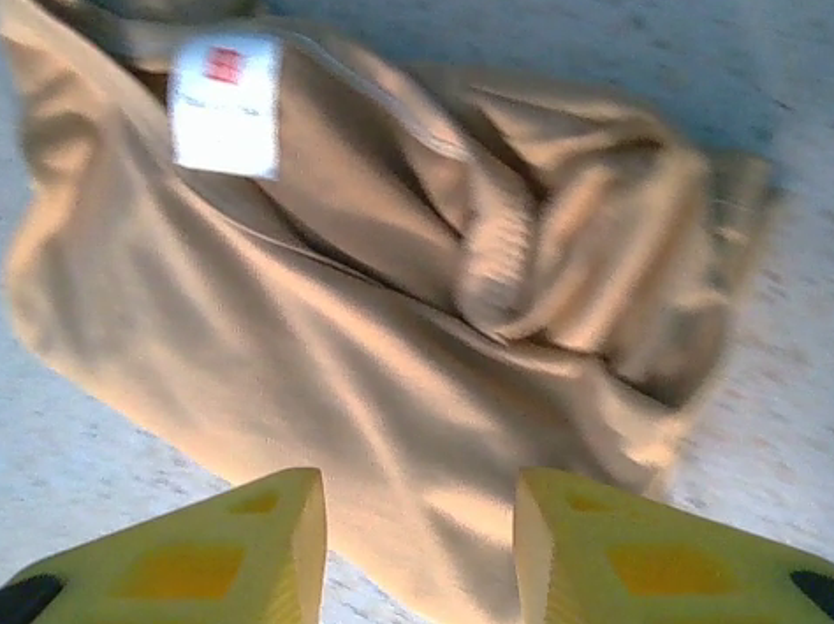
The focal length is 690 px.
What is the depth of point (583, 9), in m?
0.172
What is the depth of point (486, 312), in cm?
15.8
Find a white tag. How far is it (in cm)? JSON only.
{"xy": [224, 72], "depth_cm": 16.2}
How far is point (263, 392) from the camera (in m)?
0.187
